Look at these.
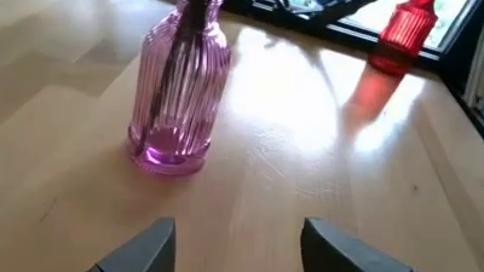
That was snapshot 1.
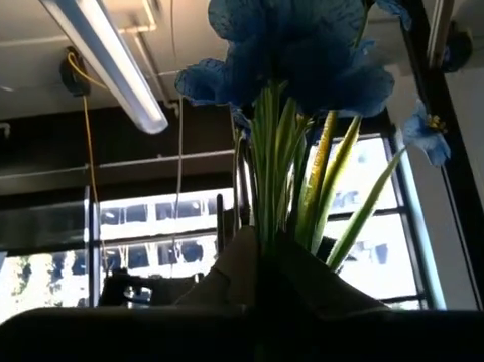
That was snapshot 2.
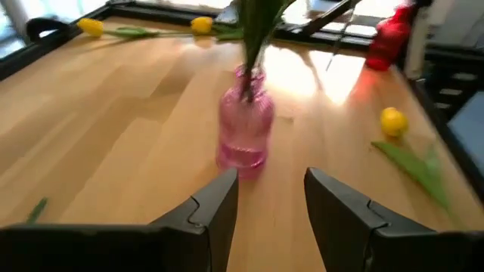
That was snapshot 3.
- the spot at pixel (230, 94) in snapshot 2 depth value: 11.0 cm
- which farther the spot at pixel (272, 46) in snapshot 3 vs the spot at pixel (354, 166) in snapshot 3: the spot at pixel (272, 46) in snapshot 3
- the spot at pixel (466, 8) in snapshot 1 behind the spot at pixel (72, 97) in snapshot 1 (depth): 29.7 cm
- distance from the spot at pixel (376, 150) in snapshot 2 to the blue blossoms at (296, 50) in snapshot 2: 358.6 cm
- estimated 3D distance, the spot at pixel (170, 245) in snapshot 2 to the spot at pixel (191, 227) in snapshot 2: 25.9 cm
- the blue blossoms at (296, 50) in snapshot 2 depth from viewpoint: 10.6 cm
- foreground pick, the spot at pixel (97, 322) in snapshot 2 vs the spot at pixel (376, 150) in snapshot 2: the spot at pixel (97, 322) in snapshot 2
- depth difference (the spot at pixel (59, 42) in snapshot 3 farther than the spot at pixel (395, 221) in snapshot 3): 44.1 cm
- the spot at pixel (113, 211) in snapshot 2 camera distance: 316.2 cm
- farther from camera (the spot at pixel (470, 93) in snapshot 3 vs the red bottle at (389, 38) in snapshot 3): the spot at pixel (470, 93) in snapshot 3
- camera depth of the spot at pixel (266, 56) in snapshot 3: 54.5 cm
